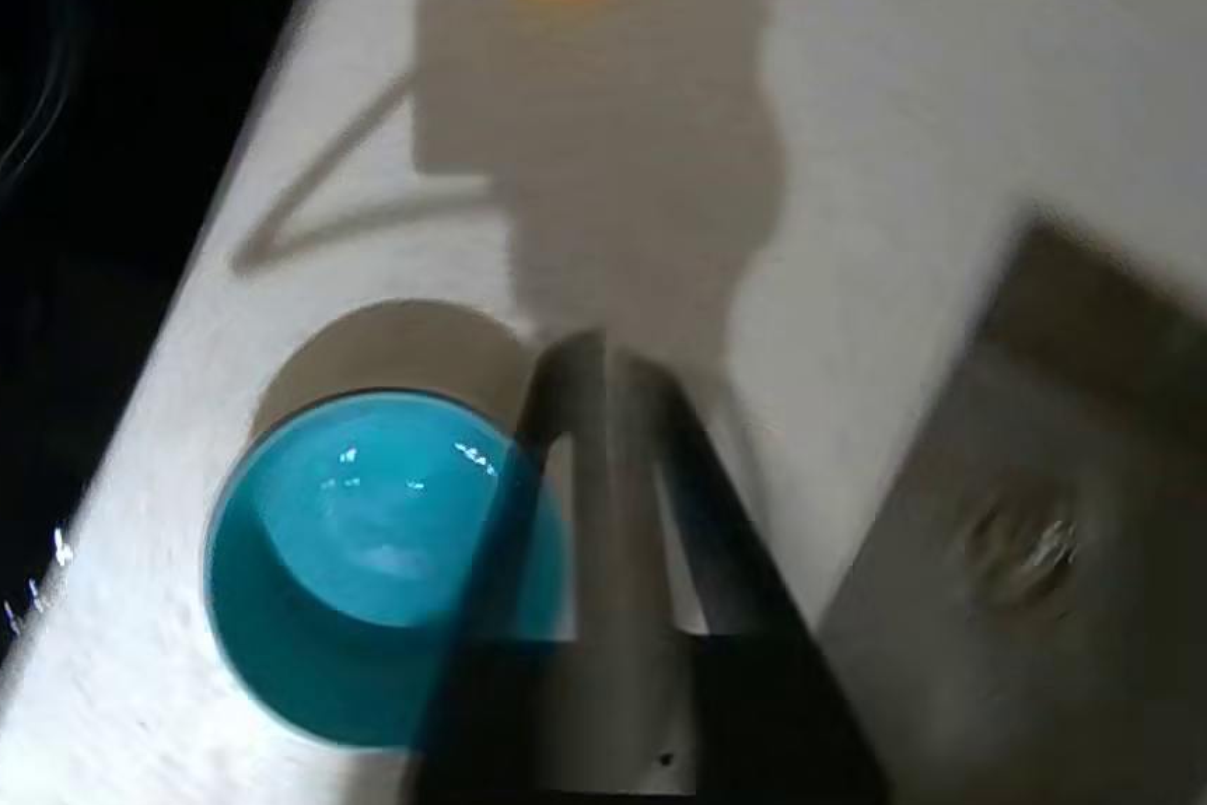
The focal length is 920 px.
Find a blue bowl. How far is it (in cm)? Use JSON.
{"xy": [352, 511], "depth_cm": 33.1}
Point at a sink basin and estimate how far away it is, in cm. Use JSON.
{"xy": [1073, 605], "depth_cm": 40.0}
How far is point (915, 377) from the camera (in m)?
0.38
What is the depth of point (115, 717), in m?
0.34
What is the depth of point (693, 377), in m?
0.36
